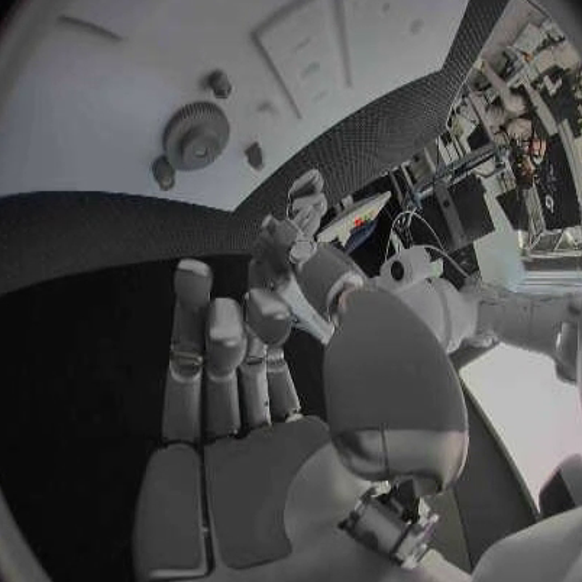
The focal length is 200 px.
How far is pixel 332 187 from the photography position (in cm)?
46.8

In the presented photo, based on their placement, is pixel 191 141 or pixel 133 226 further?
pixel 133 226

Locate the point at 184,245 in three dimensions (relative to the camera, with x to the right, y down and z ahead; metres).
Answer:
(-0.191, -0.067, 0.320)

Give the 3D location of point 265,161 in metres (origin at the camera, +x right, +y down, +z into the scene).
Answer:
(-0.036, -0.144, 0.250)

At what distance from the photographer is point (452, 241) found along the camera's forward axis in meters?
0.906

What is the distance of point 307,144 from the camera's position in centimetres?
26.2

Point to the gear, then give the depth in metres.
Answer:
[193,135], 0.131 metres

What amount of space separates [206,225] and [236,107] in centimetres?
19.4

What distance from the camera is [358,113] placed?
0.774ft

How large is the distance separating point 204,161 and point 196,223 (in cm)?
14.9

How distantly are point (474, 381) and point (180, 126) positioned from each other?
268.4 centimetres

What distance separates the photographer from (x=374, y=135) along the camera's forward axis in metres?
0.310

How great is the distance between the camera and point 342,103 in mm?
200

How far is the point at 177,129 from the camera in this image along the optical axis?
120 mm

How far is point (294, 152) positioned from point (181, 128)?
0.179m

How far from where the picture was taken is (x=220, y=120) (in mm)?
138

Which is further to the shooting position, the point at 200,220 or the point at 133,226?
the point at 200,220
